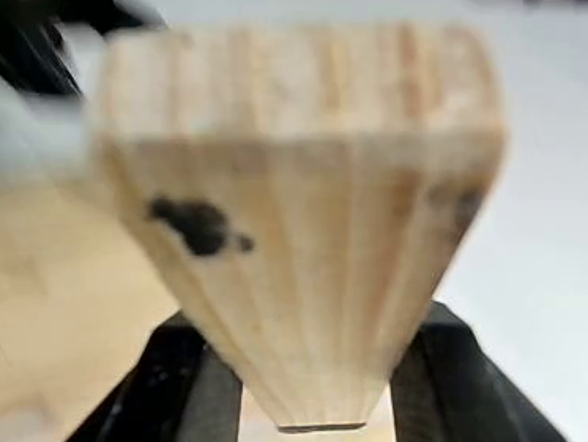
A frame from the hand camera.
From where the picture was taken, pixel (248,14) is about 55.4 cm away.
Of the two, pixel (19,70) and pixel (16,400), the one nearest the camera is pixel (16,400).
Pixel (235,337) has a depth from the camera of 6.2 cm.
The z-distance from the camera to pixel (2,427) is 21.2 cm.
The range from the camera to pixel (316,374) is 7.4 cm.
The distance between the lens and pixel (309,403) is 8.7 cm.
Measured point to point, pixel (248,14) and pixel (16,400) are 45.7 cm apart.
